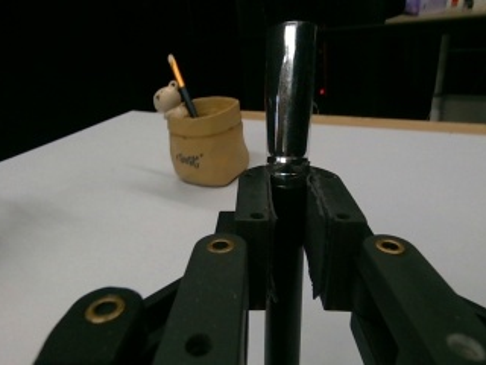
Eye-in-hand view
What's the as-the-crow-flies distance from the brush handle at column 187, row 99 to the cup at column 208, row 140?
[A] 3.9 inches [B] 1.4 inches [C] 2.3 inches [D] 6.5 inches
C
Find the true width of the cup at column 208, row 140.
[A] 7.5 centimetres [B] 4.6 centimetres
A
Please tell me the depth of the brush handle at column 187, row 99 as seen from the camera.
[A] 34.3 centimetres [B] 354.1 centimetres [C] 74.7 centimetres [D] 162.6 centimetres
A
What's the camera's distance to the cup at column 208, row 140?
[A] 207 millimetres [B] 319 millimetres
B
